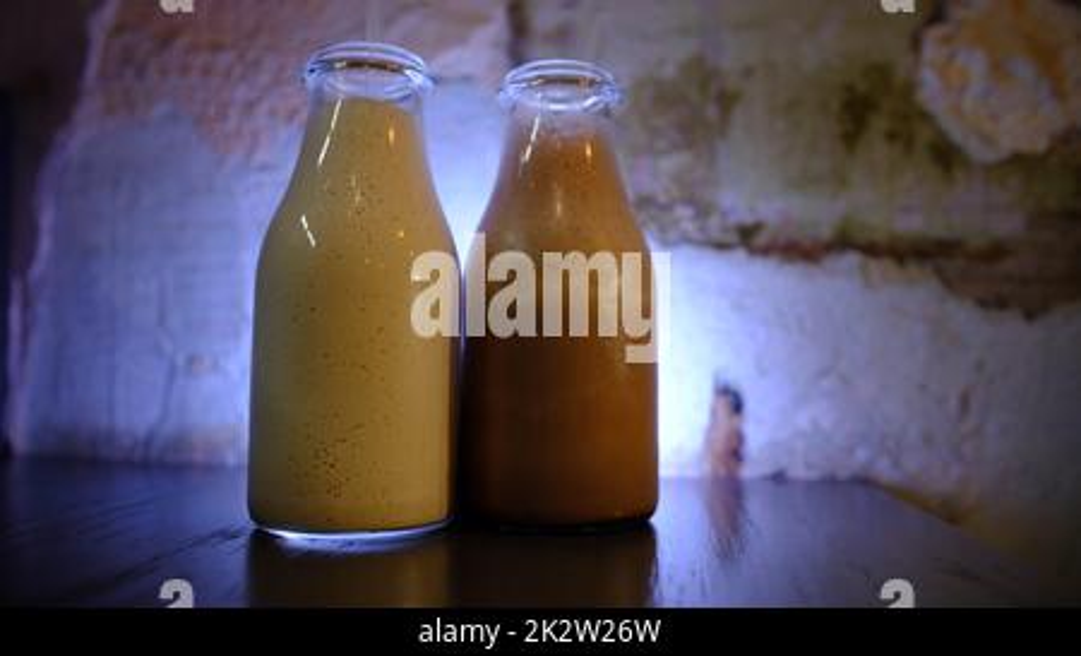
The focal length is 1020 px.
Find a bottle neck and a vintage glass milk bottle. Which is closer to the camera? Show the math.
Bottle neck: at (558, 154), depth ≈ 39.2 cm
Vintage glass milk bottle: at (354, 313), depth ≈ 34.4 cm
Compare the depths: 34.4 < 39.2
Answer: vintage glass milk bottle
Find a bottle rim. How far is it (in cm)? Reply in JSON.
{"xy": [373, 61], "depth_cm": 36.7}
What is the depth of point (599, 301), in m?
0.372
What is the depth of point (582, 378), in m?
0.369
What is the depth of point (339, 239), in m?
0.350
